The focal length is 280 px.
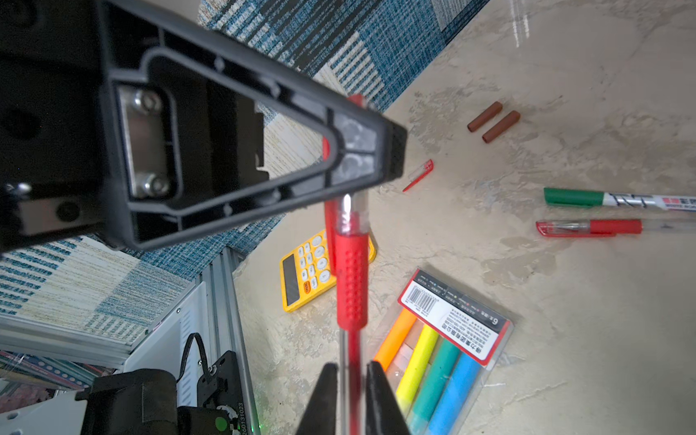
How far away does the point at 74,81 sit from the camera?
0.073m

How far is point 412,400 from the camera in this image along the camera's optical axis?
22.6 cm

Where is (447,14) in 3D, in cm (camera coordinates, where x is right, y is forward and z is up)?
(18.4, 51.8, 35.2)

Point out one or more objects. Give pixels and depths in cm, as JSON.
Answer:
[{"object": "red dimpled grip", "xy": [351, 279], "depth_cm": 8.8}, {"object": "yellow calculator", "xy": [299, 279], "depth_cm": 36.8}]

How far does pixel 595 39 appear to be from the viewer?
312 millimetres

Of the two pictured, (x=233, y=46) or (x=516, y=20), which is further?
(x=516, y=20)

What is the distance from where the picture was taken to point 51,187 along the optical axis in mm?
77

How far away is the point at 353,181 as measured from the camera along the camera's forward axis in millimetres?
74

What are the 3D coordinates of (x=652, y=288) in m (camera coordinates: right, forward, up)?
(0.211, 0.187, -0.046)

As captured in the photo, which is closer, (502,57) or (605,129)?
(605,129)

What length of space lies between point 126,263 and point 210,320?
0.184m

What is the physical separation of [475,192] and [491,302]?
0.115m

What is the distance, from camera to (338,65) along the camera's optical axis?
480mm

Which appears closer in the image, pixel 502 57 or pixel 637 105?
pixel 637 105

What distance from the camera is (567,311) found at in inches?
8.14

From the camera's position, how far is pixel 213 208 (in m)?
0.083

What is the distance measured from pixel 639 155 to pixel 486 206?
123 millimetres

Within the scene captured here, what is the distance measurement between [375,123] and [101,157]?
0.259ft
